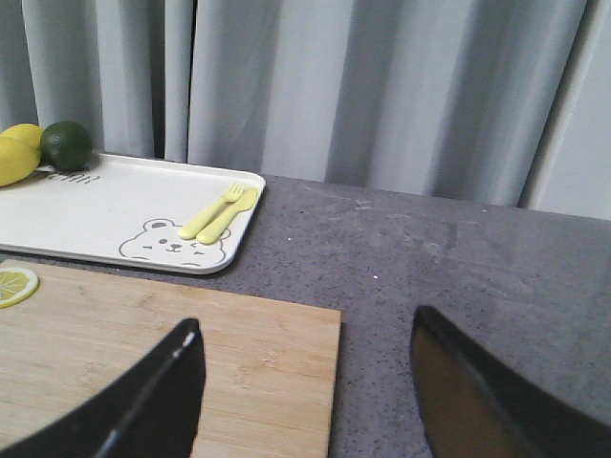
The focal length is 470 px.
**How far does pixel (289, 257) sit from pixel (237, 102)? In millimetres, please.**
314

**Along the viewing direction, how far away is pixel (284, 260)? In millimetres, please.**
532

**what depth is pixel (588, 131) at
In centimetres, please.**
65.3

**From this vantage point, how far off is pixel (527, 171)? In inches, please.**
28.8

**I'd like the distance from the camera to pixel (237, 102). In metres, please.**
0.734

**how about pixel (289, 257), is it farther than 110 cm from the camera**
No.

